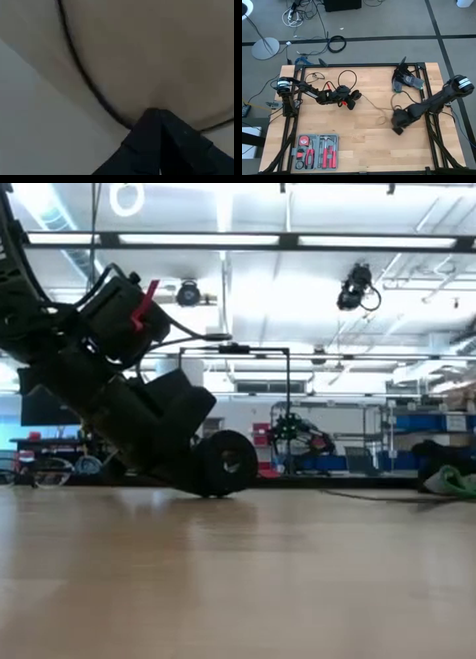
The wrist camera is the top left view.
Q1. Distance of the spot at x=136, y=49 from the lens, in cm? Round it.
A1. 10 centimeters from the camera.

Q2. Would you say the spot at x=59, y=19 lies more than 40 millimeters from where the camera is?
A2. Yes

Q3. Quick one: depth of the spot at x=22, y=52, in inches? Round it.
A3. Approximately 4 inches.

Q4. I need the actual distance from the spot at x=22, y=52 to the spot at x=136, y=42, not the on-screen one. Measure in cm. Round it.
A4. ~5 centimeters

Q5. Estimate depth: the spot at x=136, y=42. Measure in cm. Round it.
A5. Approximately 10 centimeters.

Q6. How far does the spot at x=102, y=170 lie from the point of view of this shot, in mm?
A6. About 62 millimeters from the camera.

